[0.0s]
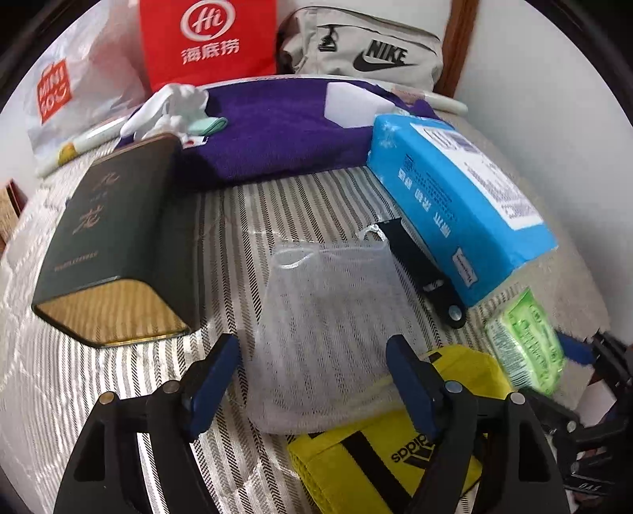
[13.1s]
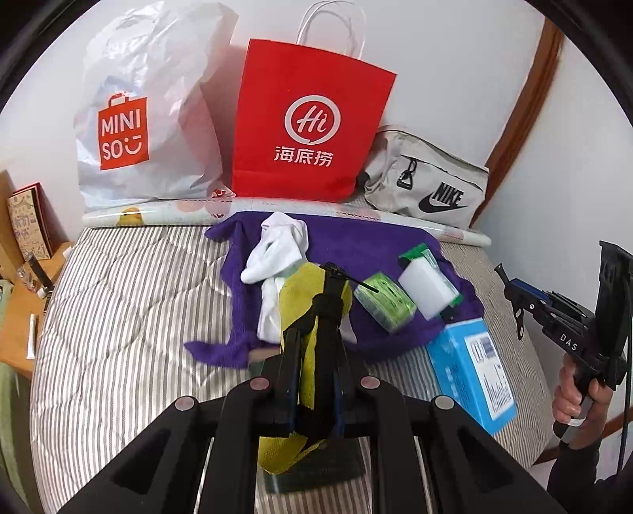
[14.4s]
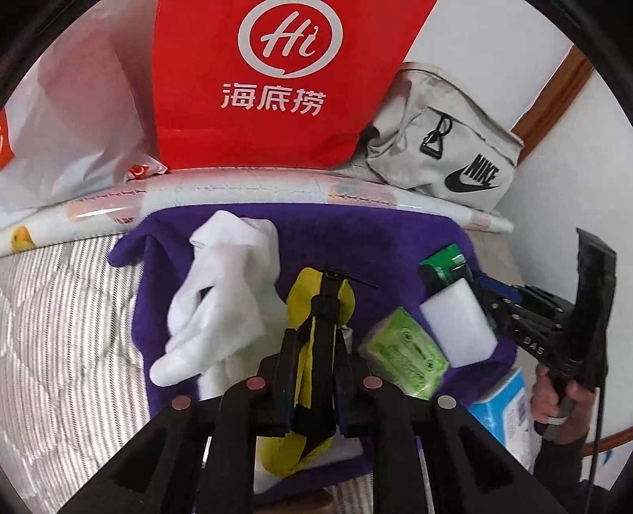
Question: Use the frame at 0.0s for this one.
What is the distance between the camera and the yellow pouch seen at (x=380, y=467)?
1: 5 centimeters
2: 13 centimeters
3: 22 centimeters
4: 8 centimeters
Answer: 4

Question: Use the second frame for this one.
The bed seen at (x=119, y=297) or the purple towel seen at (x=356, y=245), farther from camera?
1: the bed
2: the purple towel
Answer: 2

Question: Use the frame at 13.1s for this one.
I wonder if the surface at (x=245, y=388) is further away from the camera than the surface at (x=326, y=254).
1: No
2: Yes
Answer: 1

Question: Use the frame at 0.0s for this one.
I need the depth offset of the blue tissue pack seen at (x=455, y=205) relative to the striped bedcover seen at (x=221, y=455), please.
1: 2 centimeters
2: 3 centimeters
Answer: 2

